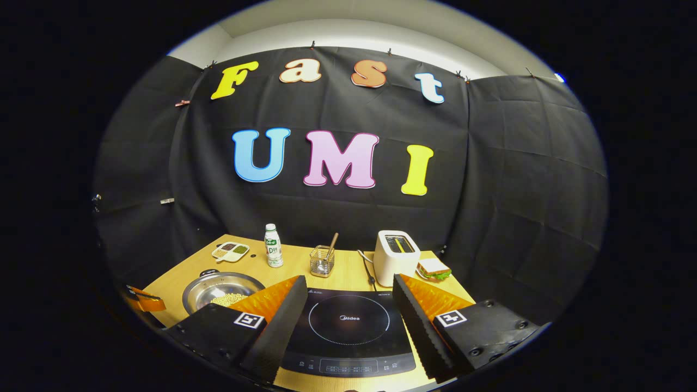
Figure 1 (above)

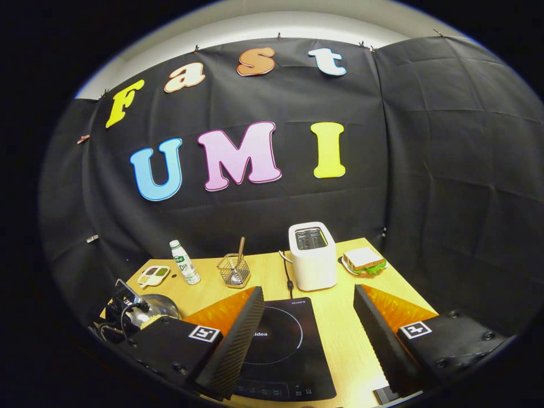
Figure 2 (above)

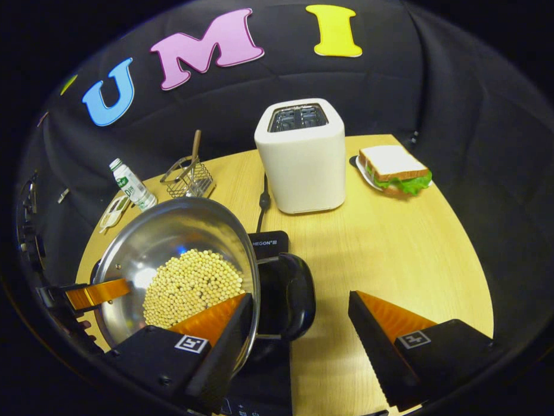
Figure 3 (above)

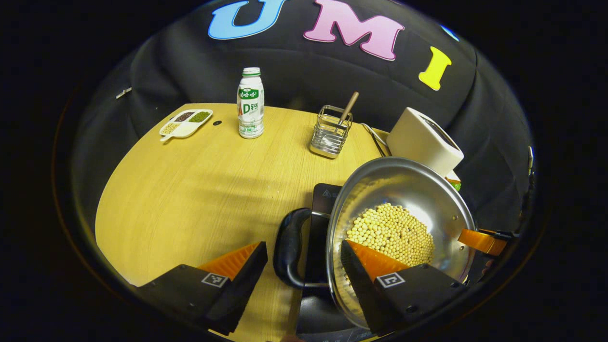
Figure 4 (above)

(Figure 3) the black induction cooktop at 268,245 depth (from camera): 24.7 cm
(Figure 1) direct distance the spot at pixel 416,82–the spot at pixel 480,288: 155.4 cm
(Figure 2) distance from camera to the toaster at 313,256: 45.3 cm
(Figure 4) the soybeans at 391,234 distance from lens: 18.7 cm
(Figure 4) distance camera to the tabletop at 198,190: 24.6 cm
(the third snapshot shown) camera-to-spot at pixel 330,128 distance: 21.2 cm
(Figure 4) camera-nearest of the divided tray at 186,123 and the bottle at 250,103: the bottle
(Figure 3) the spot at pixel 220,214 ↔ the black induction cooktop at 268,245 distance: 8.3 cm
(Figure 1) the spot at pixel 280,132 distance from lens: 81.1 cm
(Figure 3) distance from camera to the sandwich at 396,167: 29.4 cm
